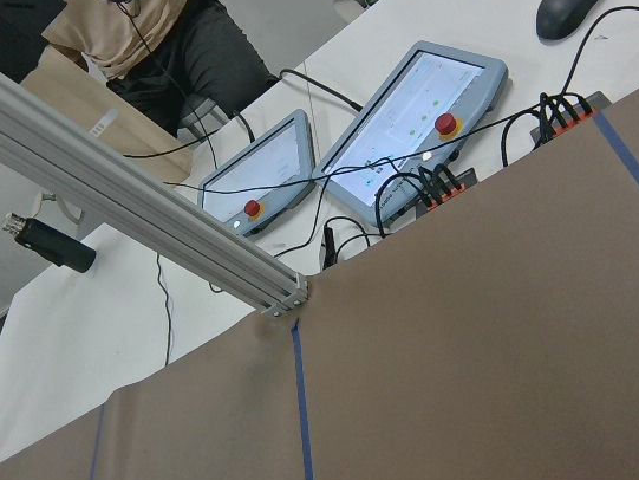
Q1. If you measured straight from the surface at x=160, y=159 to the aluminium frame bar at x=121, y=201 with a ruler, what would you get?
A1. 77.5 cm

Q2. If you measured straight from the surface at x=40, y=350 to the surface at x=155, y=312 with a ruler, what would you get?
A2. 46.5 cm

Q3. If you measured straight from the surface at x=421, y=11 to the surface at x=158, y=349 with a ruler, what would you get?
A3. 80.2 cm

